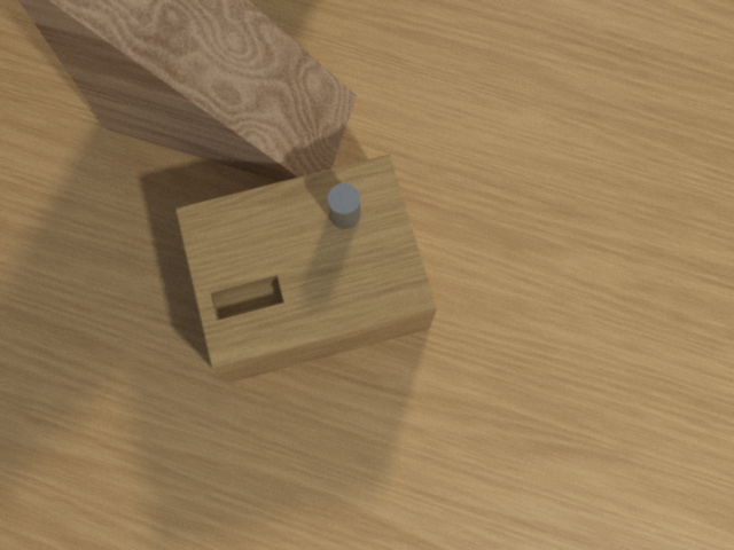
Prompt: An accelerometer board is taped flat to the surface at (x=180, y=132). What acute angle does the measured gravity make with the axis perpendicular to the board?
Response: 90 deg

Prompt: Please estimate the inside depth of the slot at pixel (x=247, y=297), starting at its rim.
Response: 1 centimetre

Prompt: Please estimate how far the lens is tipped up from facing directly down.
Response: 15 deg

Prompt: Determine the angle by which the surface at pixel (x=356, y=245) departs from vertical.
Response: 90 deg

